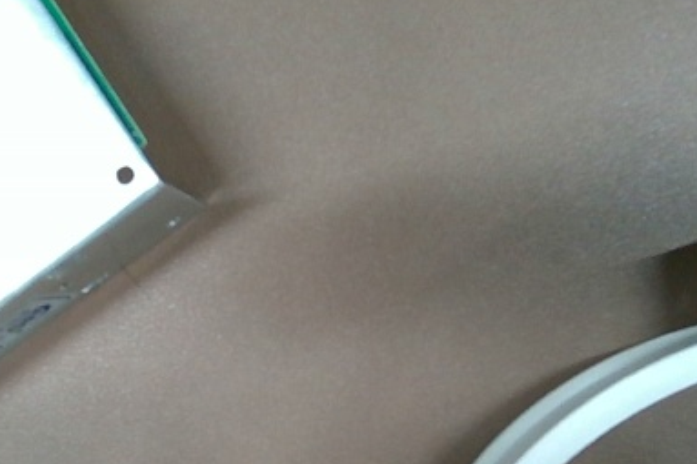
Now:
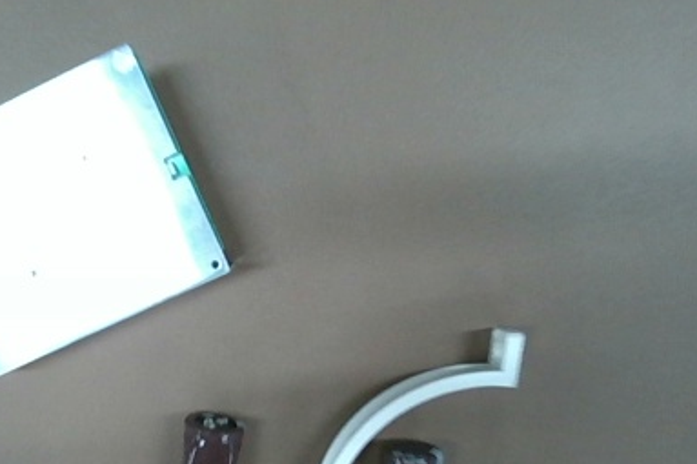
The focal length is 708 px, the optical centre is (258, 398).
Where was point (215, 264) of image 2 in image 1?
[127, 175]
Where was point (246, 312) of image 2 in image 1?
[243, 304]
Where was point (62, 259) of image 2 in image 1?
out of view
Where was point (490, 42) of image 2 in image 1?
out of view
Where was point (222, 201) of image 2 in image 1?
[153, 80]
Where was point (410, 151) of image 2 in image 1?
out of view
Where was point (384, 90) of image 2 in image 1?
out of view
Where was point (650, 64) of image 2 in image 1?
out of view
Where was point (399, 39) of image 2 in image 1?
out of view
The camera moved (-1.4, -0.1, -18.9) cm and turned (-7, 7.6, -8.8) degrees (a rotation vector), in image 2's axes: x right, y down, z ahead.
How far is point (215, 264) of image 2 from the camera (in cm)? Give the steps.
In image 1: (127, 175)
Lens distortion: small
With the camera's turn undone = (127, 175) rotated by (7, -7.6, 8.8) degrees = (64, 40)
Parallax in y = 40 − 264 = -224 px
Pixels from centre = 40 − 398 = -358 px
Depth = (focal length × move down − pixels from centre × move ahead) ÷ parallax = (708 × (-0.1) − (-358) × (-18.9)) ÷ (-224) = (-70.8 − 6766.2) ÷ (-224) = -6837 ÷ (-224) = 30.5 cm
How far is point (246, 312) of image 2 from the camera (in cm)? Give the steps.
In image 1: (243, 304)
Lens distortion: small
With the camera's turn undone = (243, 304) rotated by (7, -7.6, 8.8) degrees = (169, 204)
Parallax in y = 204 − 312 = -108 px
Pixels from centre = 204 − 398 = -194 px
Depth = (focal length × move down − pixels from centre × move ahead) ÷ parallax = (708 × (-0.1) − (-194) × (-18.9)) ÷ (-108) = (-70.8 − 3666.6) ÷ (-108) = -3737.4 ÷ (-108) = 34.6 cm
